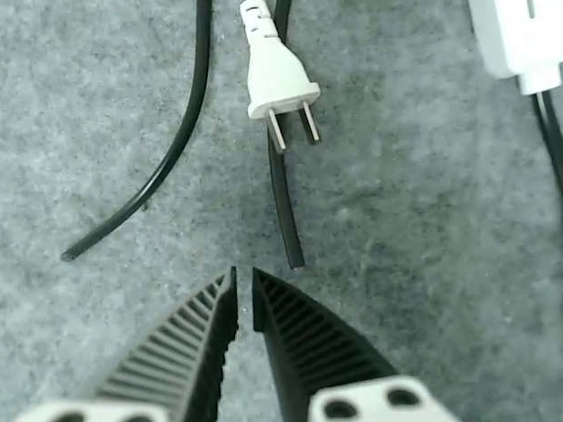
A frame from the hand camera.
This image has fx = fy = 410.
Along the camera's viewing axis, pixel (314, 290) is 5.1 inches out.
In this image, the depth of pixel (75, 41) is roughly 5.0 inches.
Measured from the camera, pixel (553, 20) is 4.6 inches away.
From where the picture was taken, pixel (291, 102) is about 4.8 inches away.
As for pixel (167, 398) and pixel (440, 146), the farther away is pixel (440, 146).
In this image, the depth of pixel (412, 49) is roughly 4.9 inches.
